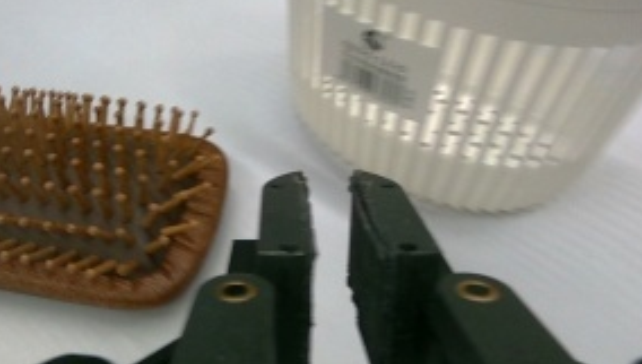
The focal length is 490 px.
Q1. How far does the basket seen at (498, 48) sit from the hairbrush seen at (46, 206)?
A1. 0.161 meters.

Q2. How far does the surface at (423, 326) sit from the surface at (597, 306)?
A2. 0.135 meters.

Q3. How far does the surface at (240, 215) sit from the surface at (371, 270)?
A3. 0.122 meters.

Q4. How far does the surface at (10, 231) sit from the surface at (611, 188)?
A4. 0.247 meters.

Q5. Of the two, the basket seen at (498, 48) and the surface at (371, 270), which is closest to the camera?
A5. The surface at (371, 270).

